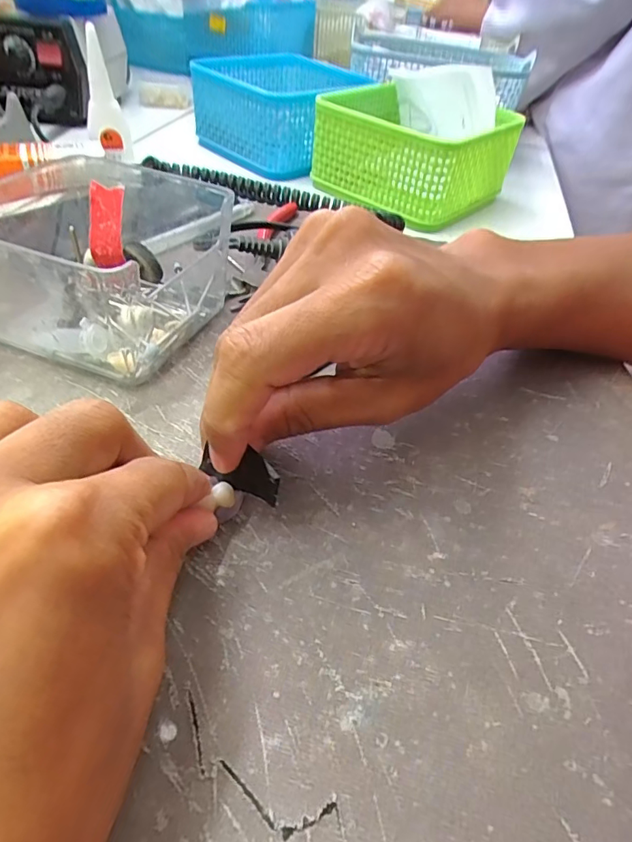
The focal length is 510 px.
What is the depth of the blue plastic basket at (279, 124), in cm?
46.9
